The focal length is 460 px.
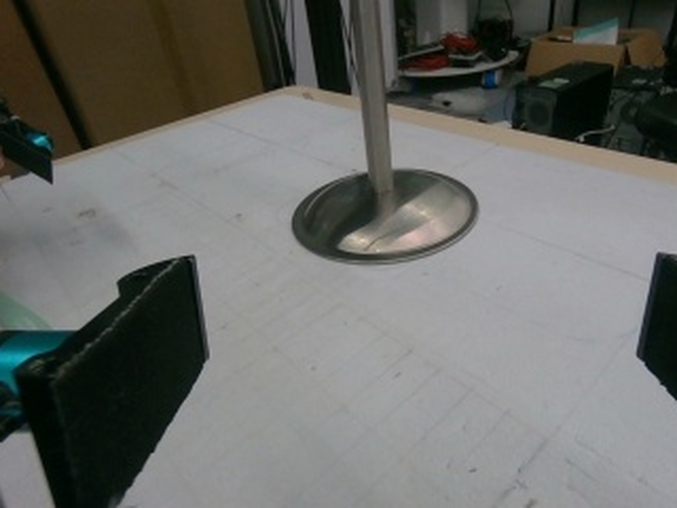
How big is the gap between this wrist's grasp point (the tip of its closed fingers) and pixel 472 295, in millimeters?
170

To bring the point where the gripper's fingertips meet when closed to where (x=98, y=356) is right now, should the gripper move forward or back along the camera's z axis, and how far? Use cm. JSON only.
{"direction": "back", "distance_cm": 4.9}

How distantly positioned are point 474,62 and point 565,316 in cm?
272.2

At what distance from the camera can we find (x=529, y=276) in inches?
10.79

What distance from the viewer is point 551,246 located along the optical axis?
11.69 inches

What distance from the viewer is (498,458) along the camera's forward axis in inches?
7.18

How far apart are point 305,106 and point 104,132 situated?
127.8cm

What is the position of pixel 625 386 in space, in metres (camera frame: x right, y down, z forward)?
(0.131, 0.060, 0.200)

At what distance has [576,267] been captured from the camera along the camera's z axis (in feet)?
0.903

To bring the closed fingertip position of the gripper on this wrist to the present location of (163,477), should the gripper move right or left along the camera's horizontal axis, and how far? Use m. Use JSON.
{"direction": "left", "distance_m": 0.091}

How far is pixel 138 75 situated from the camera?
163.5cm

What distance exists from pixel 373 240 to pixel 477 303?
9.2 cm

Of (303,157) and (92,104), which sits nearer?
(303,157)

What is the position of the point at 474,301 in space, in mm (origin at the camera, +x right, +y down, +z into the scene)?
(80, 28, 263)

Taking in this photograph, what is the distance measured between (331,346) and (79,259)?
0.783ft

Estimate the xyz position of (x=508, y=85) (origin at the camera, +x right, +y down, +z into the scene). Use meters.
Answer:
(0.980, -0.966, 2.565)

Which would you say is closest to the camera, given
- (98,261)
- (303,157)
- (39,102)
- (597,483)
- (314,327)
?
(597,483)

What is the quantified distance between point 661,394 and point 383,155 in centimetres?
23.2

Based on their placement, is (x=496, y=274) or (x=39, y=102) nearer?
(x=496, y=274)

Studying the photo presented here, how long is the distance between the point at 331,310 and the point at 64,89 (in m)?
1.670

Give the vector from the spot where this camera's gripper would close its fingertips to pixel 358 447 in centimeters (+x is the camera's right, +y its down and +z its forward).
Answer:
(-0.8, 7.7, 8.6)

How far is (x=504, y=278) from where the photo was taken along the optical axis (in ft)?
0.907

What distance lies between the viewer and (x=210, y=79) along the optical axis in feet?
5.753

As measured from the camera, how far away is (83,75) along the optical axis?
1560 mm

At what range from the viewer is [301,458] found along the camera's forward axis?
0.647ft

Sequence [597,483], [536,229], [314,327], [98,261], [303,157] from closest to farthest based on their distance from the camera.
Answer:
[597,483]
[314,327]
[536,229]
[98,261]
[303,157]
